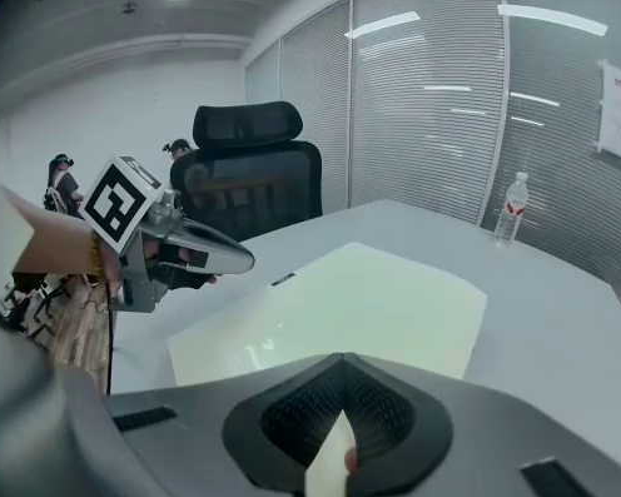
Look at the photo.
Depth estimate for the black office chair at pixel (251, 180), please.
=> 0.598 m
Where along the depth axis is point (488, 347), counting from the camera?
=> 0.166 m
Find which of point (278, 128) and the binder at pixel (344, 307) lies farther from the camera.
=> Point (278, 128)
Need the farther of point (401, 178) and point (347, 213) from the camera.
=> Point (401, 178)
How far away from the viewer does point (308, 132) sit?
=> 1.717 m
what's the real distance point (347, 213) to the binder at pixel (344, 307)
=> 0.515 m
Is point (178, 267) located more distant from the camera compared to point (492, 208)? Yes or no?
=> No
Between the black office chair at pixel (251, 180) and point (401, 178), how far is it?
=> 1.015 m
